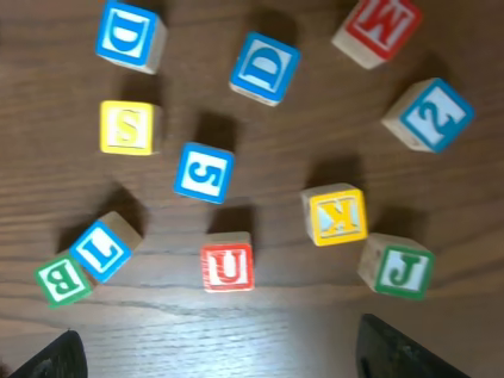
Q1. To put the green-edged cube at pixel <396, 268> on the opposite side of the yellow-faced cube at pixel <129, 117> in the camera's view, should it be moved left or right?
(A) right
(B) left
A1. B

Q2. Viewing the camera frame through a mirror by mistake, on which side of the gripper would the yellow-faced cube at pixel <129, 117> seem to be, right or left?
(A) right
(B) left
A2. A

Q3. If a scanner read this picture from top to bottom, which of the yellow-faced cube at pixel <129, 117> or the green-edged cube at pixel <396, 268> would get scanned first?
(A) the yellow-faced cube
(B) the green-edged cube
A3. A

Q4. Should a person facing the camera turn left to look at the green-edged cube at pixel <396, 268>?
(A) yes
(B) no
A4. A

